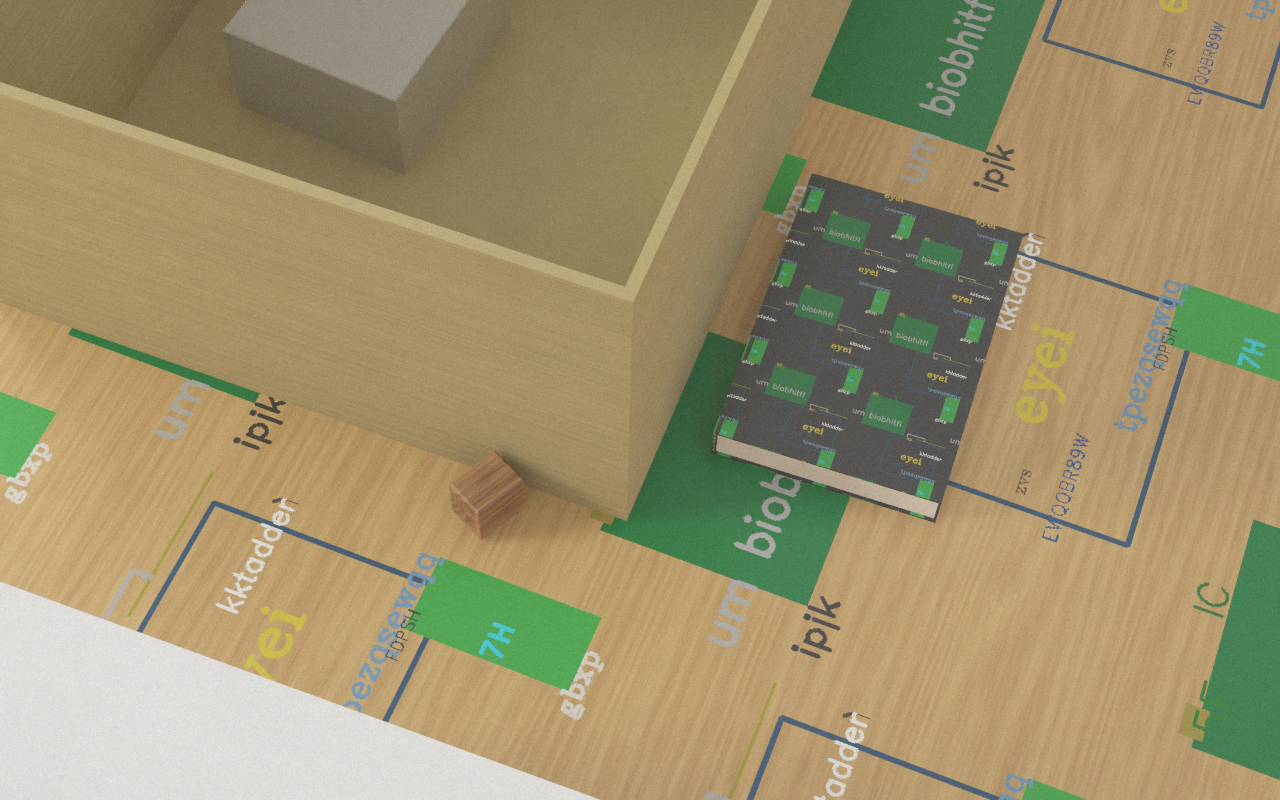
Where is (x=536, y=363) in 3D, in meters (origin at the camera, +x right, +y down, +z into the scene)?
(-0.052, -0.018, 1.005)

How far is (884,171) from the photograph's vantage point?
4.073 feet

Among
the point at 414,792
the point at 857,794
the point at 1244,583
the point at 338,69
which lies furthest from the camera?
the point at 338,69

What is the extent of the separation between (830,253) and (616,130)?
0.166 metres

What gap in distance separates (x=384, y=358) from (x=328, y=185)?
20.4 centimetres

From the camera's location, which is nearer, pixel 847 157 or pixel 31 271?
pixel 31 271

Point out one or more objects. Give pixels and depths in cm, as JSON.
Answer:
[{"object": "book", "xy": [868, 347], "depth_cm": 114.8}]

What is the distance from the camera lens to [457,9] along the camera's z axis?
1.204 m

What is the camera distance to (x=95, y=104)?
1209 mm

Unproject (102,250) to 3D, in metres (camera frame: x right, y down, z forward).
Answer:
(-0.289, -0.080, 1.077)

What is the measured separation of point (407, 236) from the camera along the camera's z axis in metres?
0.950

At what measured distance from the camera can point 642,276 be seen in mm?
932

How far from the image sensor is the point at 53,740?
770 mm

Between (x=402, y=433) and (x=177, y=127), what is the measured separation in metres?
0.270

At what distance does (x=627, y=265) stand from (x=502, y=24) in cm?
19.6

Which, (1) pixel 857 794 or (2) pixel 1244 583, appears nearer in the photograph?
(1) pixel 857 794

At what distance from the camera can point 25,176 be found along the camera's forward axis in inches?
40.94

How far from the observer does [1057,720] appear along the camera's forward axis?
105.8cm
